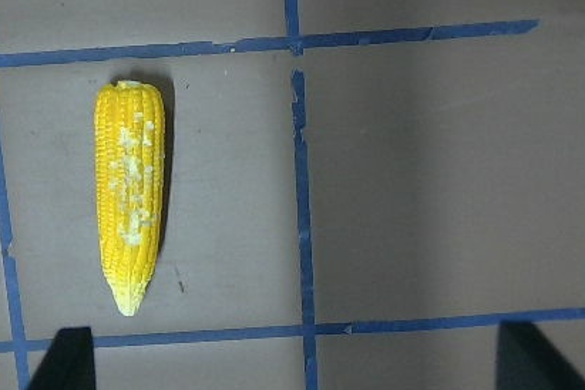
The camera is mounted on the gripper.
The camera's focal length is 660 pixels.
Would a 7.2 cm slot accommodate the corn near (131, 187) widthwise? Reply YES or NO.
YES
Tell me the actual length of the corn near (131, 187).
18.4 cm
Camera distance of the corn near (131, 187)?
47.6 cm
